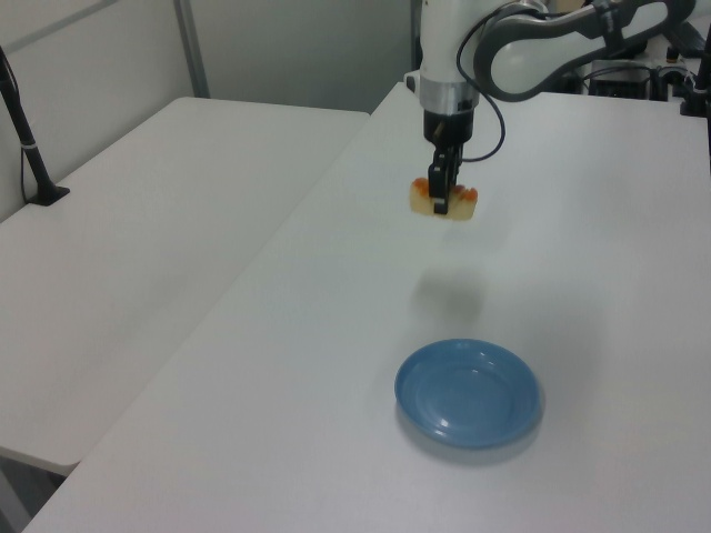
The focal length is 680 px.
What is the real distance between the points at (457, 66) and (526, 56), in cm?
13.2
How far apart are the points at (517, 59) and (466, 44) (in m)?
0.112
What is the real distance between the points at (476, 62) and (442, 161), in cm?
18.9
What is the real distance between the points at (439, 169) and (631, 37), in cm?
31.3
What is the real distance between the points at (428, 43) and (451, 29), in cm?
4.1
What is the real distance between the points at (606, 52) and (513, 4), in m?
0.145
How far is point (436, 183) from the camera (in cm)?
102.0
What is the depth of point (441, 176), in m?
1.005
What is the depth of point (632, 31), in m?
0.800
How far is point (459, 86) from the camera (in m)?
0.942
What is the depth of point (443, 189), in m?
1.023
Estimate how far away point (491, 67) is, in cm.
83.3
